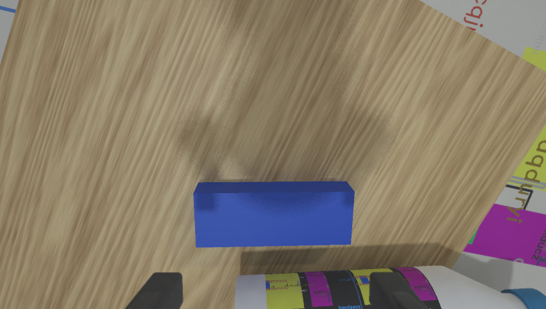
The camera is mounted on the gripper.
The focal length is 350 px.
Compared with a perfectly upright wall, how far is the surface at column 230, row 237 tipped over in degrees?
90
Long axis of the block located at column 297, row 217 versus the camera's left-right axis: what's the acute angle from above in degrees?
1
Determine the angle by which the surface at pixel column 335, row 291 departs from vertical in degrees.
14
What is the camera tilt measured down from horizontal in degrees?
75
